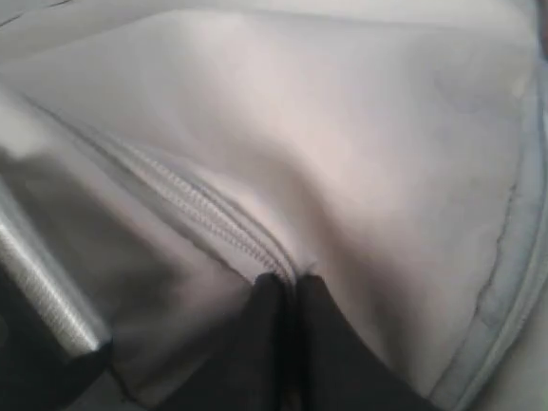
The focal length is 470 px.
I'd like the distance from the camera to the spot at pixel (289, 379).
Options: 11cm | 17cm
11cm
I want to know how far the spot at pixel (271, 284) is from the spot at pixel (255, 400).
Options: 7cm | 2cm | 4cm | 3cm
4cm
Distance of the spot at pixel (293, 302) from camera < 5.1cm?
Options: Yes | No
No
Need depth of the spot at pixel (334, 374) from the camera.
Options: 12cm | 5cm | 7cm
7cm
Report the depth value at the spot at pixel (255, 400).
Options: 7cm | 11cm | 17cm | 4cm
7cm
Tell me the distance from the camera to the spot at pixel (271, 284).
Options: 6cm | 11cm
11cm
